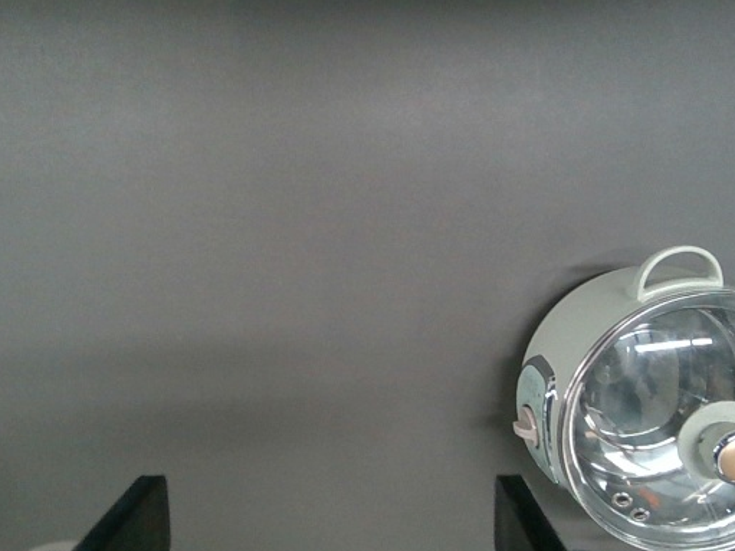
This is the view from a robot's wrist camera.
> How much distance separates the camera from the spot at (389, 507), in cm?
62.5 cm
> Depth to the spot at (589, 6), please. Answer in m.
0.542 m
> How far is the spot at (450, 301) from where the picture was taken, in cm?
58.7 cm
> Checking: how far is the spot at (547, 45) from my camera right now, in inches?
21.5 in
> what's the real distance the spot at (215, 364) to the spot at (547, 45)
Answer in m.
0.466 m
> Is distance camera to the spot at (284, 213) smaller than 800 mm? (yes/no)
yes
